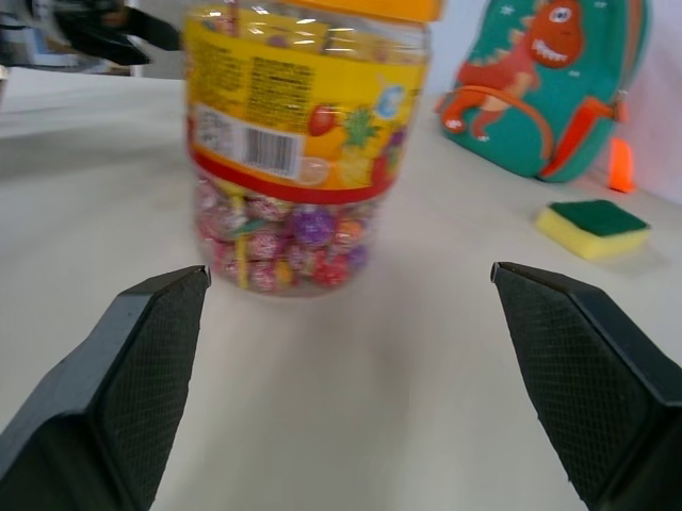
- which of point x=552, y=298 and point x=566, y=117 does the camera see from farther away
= point x=566, y=117
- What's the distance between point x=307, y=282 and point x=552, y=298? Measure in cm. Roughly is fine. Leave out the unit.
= 21
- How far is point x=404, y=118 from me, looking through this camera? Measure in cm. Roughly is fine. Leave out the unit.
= 24
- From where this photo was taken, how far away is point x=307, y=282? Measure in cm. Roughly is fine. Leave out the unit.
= 28
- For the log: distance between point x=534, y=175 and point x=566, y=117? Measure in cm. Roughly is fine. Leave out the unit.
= 8
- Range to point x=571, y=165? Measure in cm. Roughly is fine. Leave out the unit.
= 55
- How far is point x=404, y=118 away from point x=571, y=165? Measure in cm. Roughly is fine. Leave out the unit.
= 41
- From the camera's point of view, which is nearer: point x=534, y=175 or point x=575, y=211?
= point x=575, y=211
